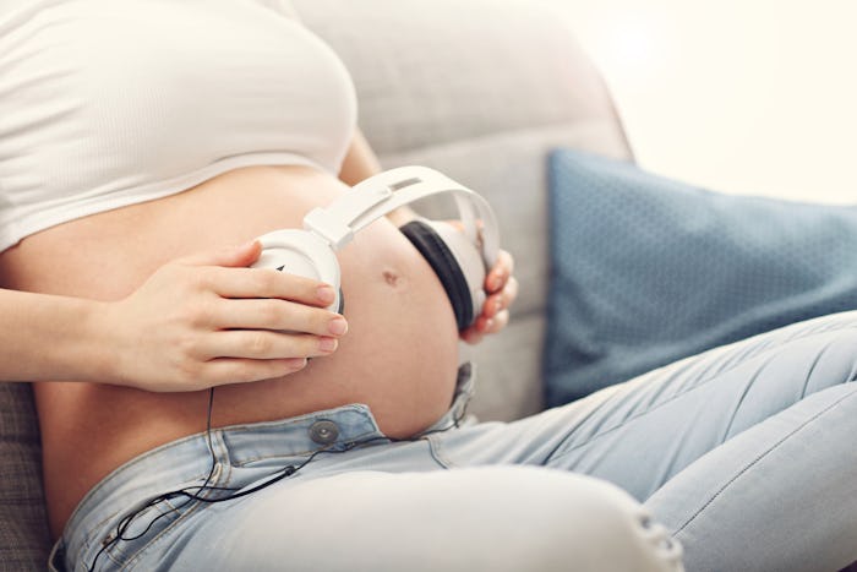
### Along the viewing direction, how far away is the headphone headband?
approximately 853 millimeters

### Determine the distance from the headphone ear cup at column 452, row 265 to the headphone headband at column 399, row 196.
approximately 124 millimeters

